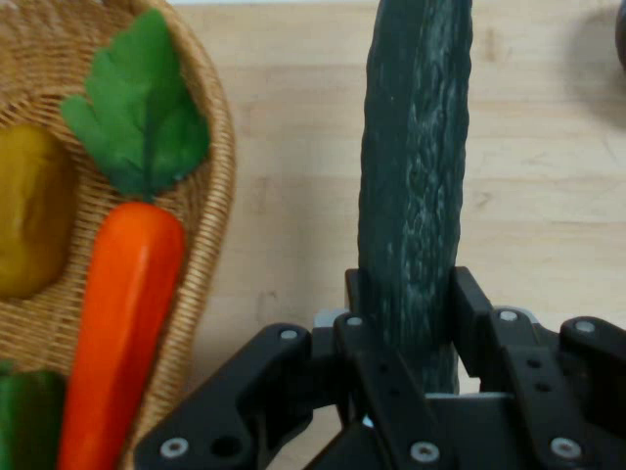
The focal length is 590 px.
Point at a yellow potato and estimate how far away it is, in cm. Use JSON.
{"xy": [37, 173], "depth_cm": 30.9}
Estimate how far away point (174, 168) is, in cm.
32.7
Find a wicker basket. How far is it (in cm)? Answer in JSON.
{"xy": [51, 38], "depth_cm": 36.3}
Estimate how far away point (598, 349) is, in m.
0.139
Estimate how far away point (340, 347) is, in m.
0.142
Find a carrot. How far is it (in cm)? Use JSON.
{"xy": [140, 240], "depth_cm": 29.9}
